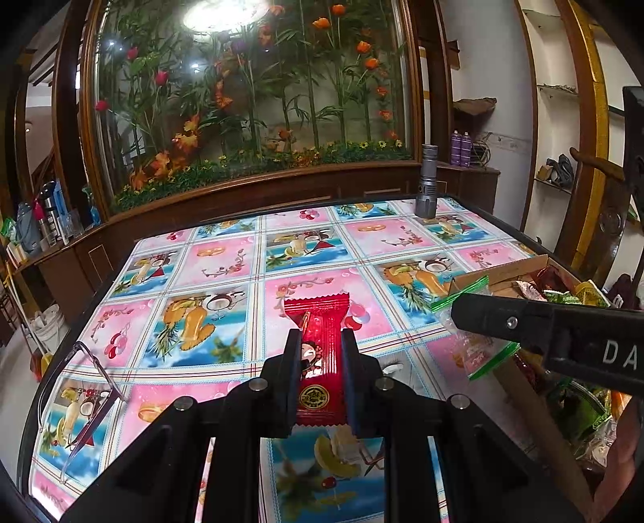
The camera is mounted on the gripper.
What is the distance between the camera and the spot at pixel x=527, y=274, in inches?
That's 10.0 in.
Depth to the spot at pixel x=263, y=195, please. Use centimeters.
About 115.2 cm from the camera.
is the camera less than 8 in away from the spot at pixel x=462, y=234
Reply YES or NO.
NO
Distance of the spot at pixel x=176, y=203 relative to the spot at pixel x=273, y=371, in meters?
I get 1.219 m.
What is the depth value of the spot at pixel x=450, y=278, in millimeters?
Its depth is about 298 mm.
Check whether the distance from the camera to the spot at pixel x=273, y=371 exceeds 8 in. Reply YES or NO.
NO
